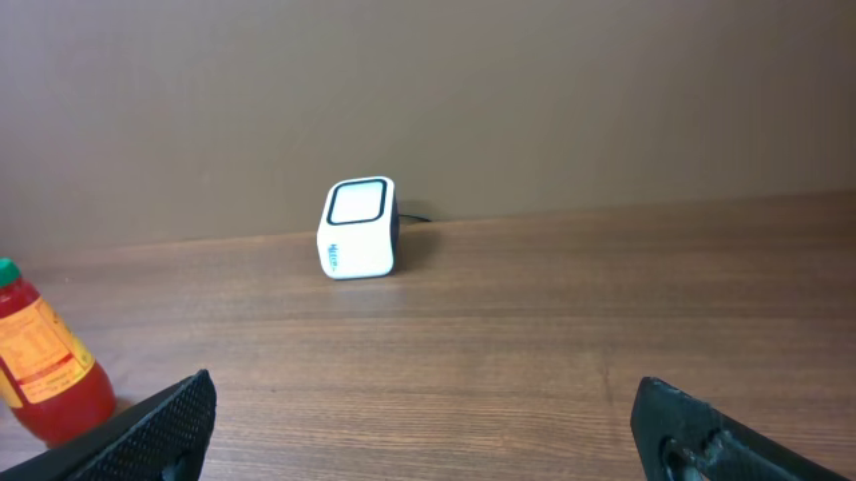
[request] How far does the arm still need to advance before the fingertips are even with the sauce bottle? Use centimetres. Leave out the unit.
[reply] 17.7
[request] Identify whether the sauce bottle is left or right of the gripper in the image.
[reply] left
